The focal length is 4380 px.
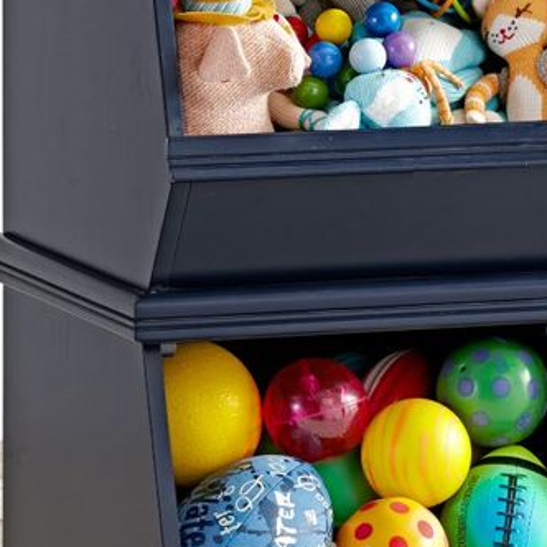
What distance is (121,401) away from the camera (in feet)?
14.0

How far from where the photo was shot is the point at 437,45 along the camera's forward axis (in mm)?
4392

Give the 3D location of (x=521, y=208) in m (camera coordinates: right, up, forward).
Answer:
(0.24, 0.06, 4.28)

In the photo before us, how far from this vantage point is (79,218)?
14.3 ft

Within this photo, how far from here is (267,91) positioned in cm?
422

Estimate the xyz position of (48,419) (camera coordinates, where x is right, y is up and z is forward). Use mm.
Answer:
(-234, -152, 4572)

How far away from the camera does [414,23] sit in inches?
173

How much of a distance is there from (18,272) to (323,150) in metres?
0.56

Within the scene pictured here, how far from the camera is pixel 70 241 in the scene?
174 inches

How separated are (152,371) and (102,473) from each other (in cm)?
23

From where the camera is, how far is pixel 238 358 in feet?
14.7

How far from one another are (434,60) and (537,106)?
0.12 metres

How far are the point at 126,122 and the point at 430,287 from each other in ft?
1.15

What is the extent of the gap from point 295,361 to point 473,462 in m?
0.22

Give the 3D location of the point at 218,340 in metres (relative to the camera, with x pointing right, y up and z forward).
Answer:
(-0.05, -0.06, 4.24)

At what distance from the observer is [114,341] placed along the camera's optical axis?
4.27 meters

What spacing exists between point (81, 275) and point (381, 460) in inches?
14.0

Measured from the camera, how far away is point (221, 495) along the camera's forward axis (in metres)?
4.25
